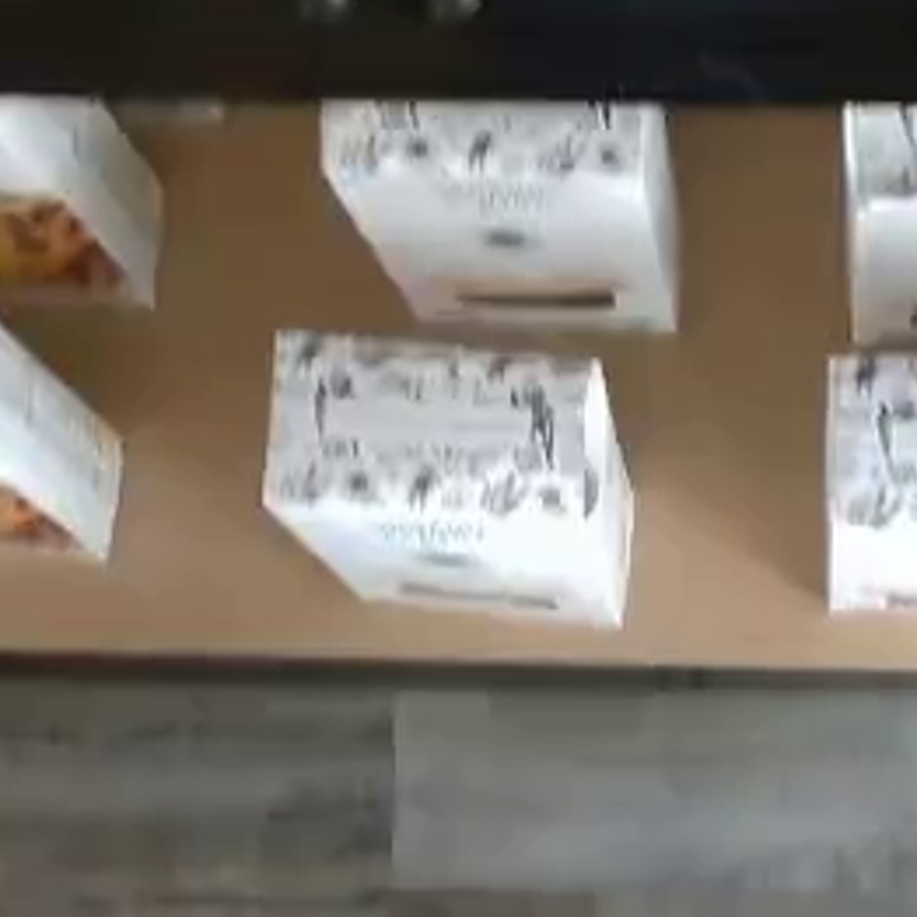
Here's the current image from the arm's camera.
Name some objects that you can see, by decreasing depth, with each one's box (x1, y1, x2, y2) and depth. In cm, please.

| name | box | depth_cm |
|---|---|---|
| white tea box | [322, 102, 679, 332] | 83.8 |
| white tea box | [266, 332, 634, 626] | 77.2 |

